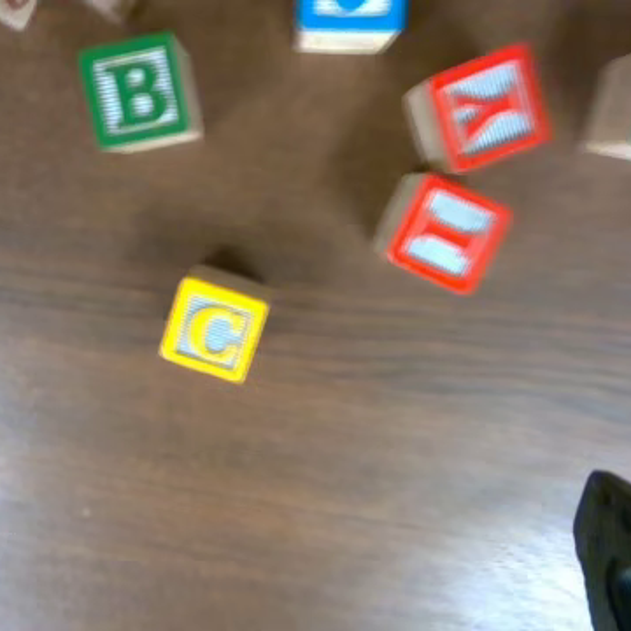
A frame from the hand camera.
### How far does the blue-topped block at pixel x=337, y=28 sit from the gripper fingertips, in inches? Just the number.
5.6

### How far does the green block at pixel x=139, y=81 sit from the gripper fingertips, in inches? Just the number.
5.4

### How far does the yellow block at pixel x=216, y=321 sit from the gripper fingertips, in inches? Just the number.
4.0

